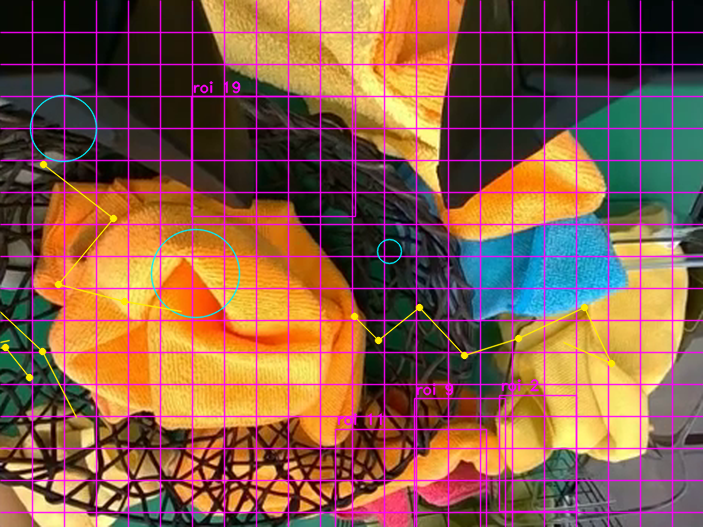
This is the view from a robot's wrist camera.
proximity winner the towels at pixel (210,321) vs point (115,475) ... The towels at pixel (210,321)
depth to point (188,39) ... 84 millimetres
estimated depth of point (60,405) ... 372 millimetres
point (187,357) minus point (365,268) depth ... -113 millimetres
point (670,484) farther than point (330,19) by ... 197 millimetres
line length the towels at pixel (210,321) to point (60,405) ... 198 millimetres
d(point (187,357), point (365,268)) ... 152 millimetres
